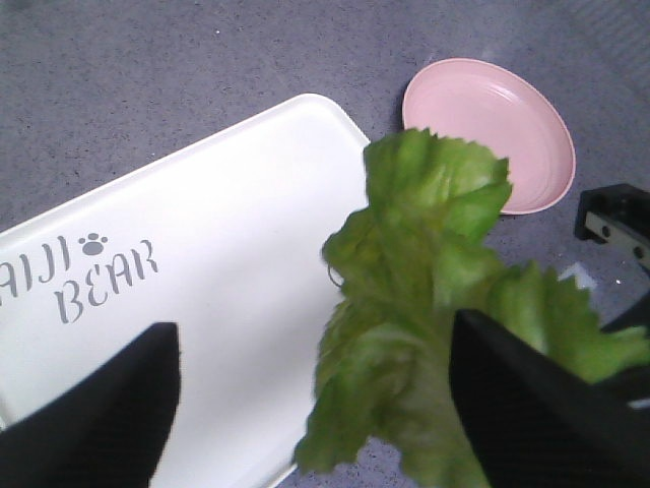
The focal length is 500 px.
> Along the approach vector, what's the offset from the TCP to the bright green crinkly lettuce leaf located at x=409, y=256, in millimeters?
23 millimeters
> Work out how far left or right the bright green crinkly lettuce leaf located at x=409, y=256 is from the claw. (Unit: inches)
1.0 inches right
